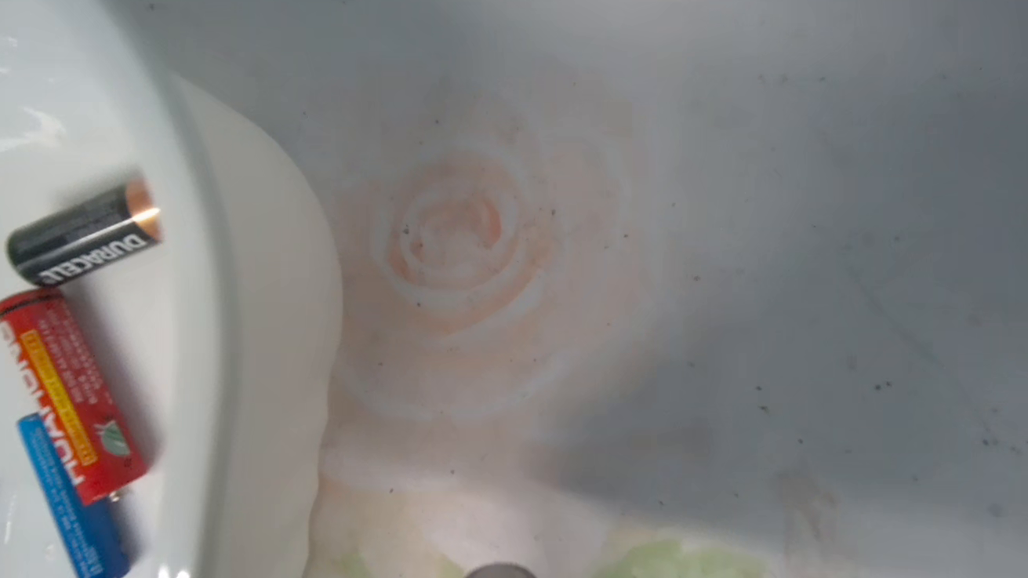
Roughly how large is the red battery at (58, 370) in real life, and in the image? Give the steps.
Actual size ≈ 4.9 cm
Opposite edges: (22, 293), (116, 491)
Apparent size = √((116 - 22)² + (491 - 293)²) = 219 px
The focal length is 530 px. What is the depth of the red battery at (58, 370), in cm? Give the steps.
Depth = focal length × actual size / apparent size = 530 × 4.9 / 219 = 11.9 cm
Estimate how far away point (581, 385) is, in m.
0.121
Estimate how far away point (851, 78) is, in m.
0.108
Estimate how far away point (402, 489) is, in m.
0.129
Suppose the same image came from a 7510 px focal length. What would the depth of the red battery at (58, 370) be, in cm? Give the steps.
Depth = focal length × actual size / apparent size = 7510 × 4.9 / 219 = 168.0 cm
